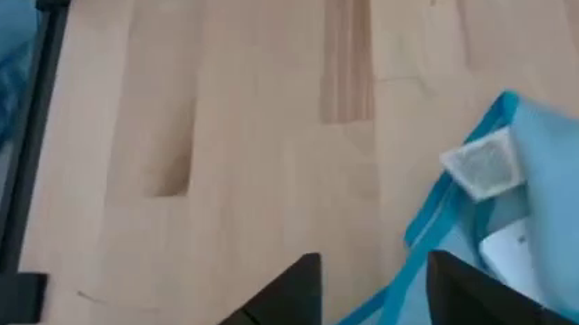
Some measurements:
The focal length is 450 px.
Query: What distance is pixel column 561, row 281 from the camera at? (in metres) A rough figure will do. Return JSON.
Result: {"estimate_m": 0.15}
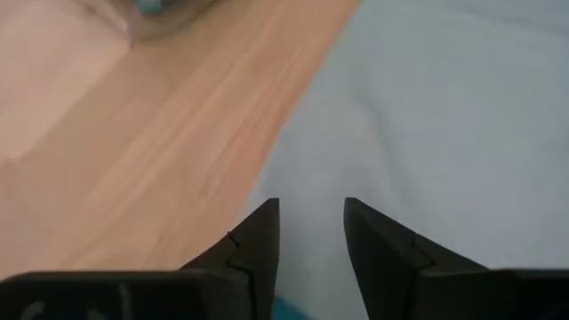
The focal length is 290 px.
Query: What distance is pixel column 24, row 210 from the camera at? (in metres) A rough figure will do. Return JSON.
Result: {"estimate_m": 0.14}
